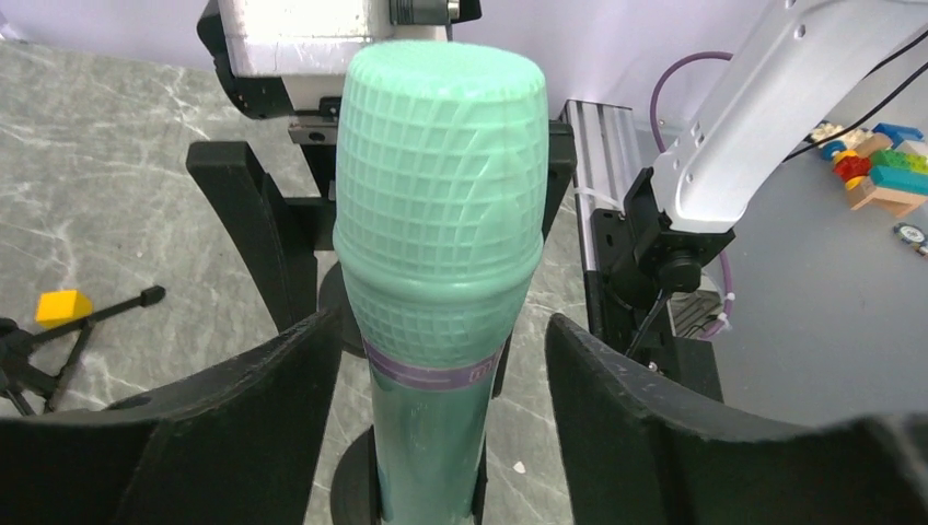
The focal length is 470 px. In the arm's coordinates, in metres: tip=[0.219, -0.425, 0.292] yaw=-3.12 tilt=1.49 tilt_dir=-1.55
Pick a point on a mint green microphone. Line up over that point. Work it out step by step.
Mint green microphone: at (442, 119)
Where the gripper would land: (443, 320)
Gap right in the image: about -0.008 m
Gap up in the image: about -0.010 m (measured in the arm's xy plane; from this camera angle, the point appears above the landing spot)
Image right, in the arm's axes = (cos(yaw), sin(yaw)) = (cos(-3.12), sin(-3.12)) = (-1.000, -0.022)
Image up, in the arm's axes = (-sin(yaw), cos(yaw)) = (0.022, -1.000)
Move = gap right * image right + gap up * image up = -0.008 * (-1.000, -0.022) + (-0.010) * (0.022, -1.000) = (0.008, 0.010) m
New position = tip + move = (0.219, -0.425) + (0.008, 0.010) = (0.227, -0.415) m
Distance to move = sqrt(0.008^2 + 0.010^2) = 0.013 m
Already lined up (within 0.02 m)? 0.013 < 0.02, so yes
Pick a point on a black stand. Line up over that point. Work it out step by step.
Black stand: at (30, 382)
Where the gripper would land: (443, 320)
Gap right in the image: about -0.270 m
Gap up in the image: about 0.043 m (measured in the arm's xy plane; from this camera angle, the point appears below the landing spot)
Image right, in the arm's axes = (cos(yaw), sin(yaw)) = (cos(-3.12), sin(-3.12)) = (-1.000, -0.022)
Image up, in the arm's axes = (-sin(yaw), cos(yaw)) = (0.022, -1.000)
Move = gap right * image right + gap up * image up = -0.270 * (-1.000, -0.022) + 0.043 * (0.022, -1.000) = (0.271, -0.037) m
New position = tip + move = (0.219, -0.425) + (0.271, -0.037) = (0.490, -0.462) m
Distance to move = sqrt(0.271^2 + (-0.037)^2) = 0.274 m
Already lined up (within 0.02 m)? 0.274 >= 0.02, so no
